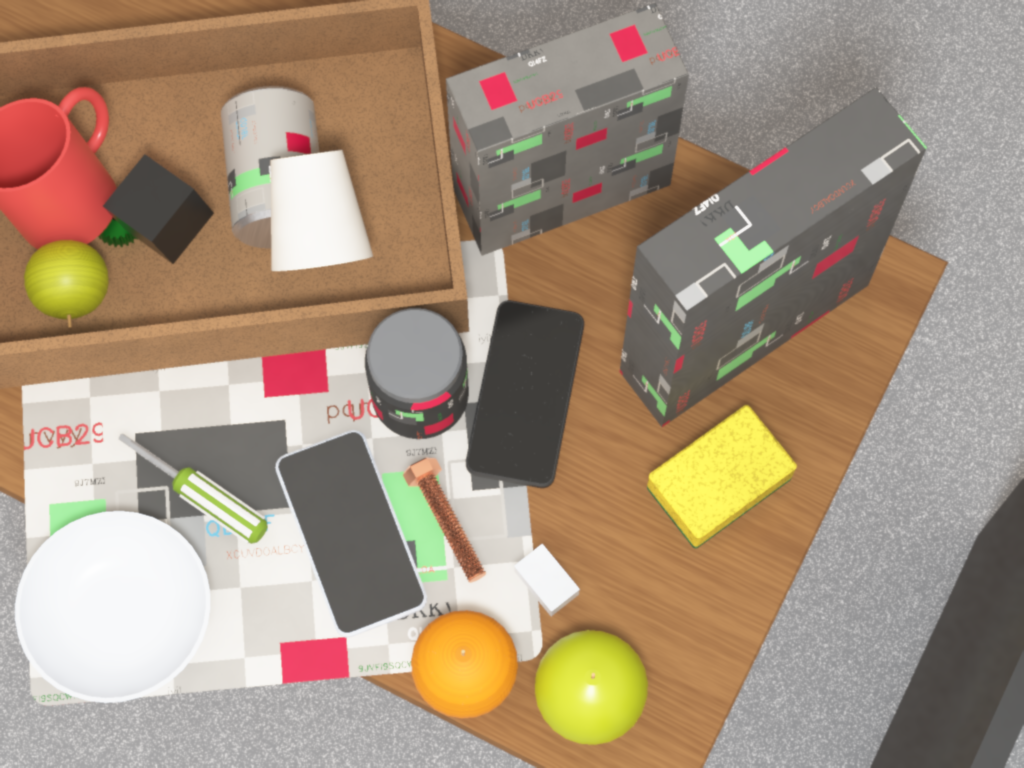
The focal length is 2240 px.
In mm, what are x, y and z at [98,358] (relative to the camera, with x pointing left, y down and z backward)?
(317, -20, -1714)

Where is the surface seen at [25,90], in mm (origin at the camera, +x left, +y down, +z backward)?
(396, -239, -1823)

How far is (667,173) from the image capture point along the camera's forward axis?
1.775 m

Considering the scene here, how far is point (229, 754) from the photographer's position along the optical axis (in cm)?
229.9

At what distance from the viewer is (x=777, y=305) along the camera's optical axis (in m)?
1.638

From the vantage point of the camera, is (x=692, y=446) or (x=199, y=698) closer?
(x=692, y=446)

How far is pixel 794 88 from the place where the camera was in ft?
8.307

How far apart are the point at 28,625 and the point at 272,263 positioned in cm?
32.5

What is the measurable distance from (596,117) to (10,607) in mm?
1029

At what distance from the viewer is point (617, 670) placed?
63.27 inches

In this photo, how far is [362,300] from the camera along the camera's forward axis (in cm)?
169.3

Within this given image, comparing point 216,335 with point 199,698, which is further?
point 199,698

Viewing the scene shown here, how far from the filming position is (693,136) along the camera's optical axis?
8.247 ft

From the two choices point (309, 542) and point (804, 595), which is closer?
point (309, 542)

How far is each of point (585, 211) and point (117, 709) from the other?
85.1 cm

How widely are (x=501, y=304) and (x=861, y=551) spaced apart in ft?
2.459

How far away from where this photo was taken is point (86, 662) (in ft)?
5.501
